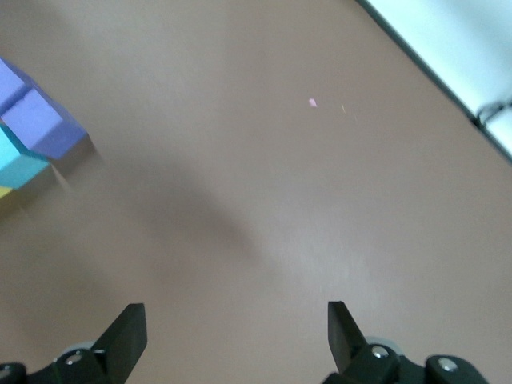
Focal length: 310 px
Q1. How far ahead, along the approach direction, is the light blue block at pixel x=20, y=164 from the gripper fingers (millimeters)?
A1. Close to 261 mm.

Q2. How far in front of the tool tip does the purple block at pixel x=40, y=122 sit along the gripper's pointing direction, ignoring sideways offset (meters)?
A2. Around 0.254 m forward.

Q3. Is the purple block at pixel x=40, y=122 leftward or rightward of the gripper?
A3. Left.

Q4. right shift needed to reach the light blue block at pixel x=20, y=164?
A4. no

